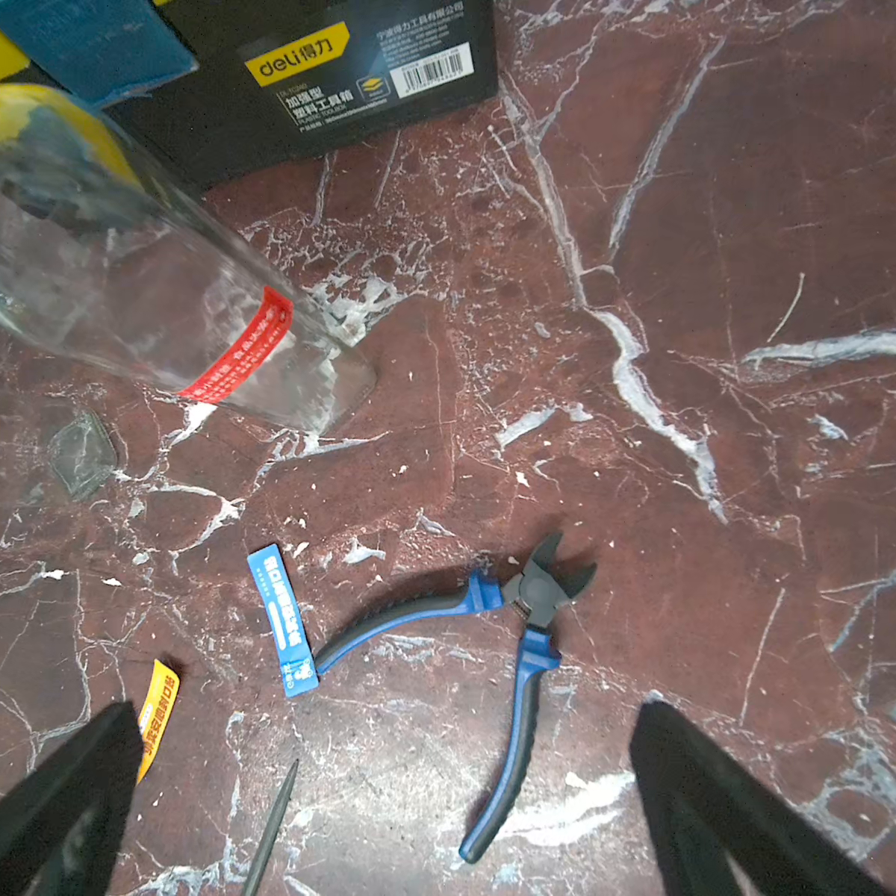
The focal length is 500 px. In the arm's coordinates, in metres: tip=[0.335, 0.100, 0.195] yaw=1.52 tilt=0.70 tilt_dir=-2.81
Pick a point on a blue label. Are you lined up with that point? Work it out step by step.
Blue label: at (272, 583)
Spot straight below the gripper: (481, 613)
Offset right in the image ~ -0.126 m
Offset up in the image ~ 0.007 m
Image right, in the arm's axes = (cos(yaw), sin(yaw)) = (cos(1.52), sin(1.52)) = (0.051, 0.999)
Image up, in the arm's axes = (-sin(yaw), cos(yaw)) = (-0.999, 0.051)
Move = offset right * image right + offset up * image up = -0.126 * (0.051, 0.999) + 0.007 * (-0.999, 0.051) = (-0.013, -0.126) m
New position = tip + move = (0.335, 0.100) + (-0.013, -0.126) = (0.322, -0.026) m
Length of the move = sqrt((-0.013)**2 + (-0.126)**2) = 0.127 m
Lined up (within 0.02 m)? 0.127 >= 0.02, so no
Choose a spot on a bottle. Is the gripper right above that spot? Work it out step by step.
Bottle: at (69, 234)
Spot straight below the gripper: (481, 613)
Offset right in the image ~ -0.079 m
Offset up in the image ~ 0.101 m
Image right, in the arm's axes = (cos(yaw), sin(yaw)) = (cos(1.52), sin(1.52)) = (0.051, 0.999)
Image up, in the arm's axes = (-sin(yaw), cos(yaw)) = (-0.999, 0.051)
Move = offset right * image right + offset up * image up = -0.079 * (0.051, 0.999) + 0.101 * (-0.999, 0.051) = (-0.105, -0.074) m
New position = tip + move = (0.335, 0.100) + (-0.105, -0.074) = (0.230, 0.026) m
Length of the move = sqrt((-0.105)**2 + (-0.074)**2) = 0.128 m
Lined up (within 0.02 m)? 0.128 >= 0.02, so no
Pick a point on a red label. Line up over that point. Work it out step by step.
Red label: at (268, 328)
Spot straight below the gripper: (481, 613)
Offset right in the image ~ -0.063 m
Offset up in the image ~ 0.104 m
Image right, in the arm's axes = (cos(yaw), sin(yaw)) = (cos(1.52), sin(1.52)) = (0.051, 0.999)
Image up, in the arm's axes = (-sin(yaw), cos(yaw)) = (-0.999, 0.051)
Move = offset right * image right + offset up * image up = -0.063 * (0.051, 0.999) + 0.104 * (-0.999, 0.051) = (-0.107, -0.058) m
New position = tip + move = (0.335, 0.100) + (-0.107, -0.058) = (0.228, 0.042) m
Length of the move = sqrt((-0.107)**2 + (-0.058)**2) = 0.122 m
Lined up to begin with (within 0.02 m)? 0.122 >= 0.02, so no
